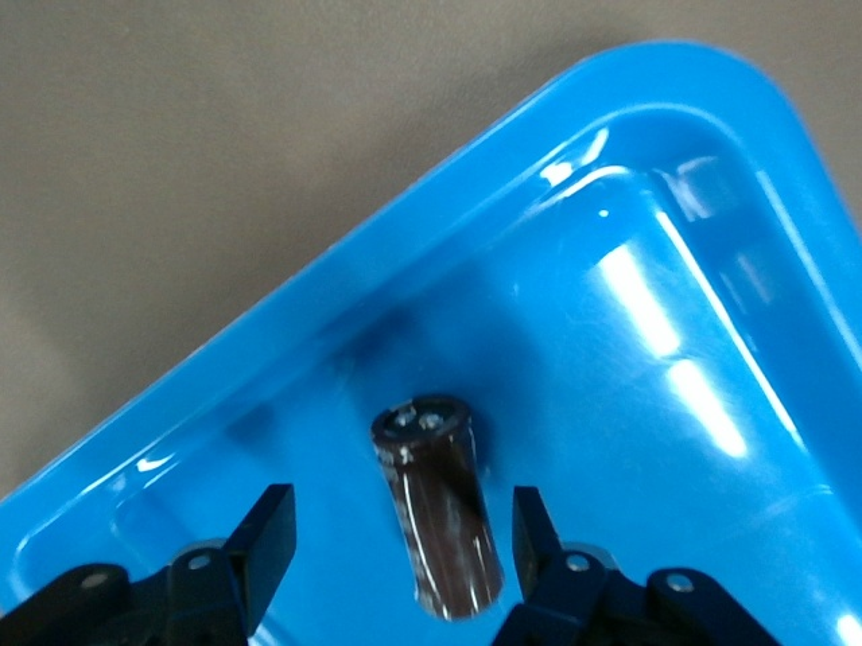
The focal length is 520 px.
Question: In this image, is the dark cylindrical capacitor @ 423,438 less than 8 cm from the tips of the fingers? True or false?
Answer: True.

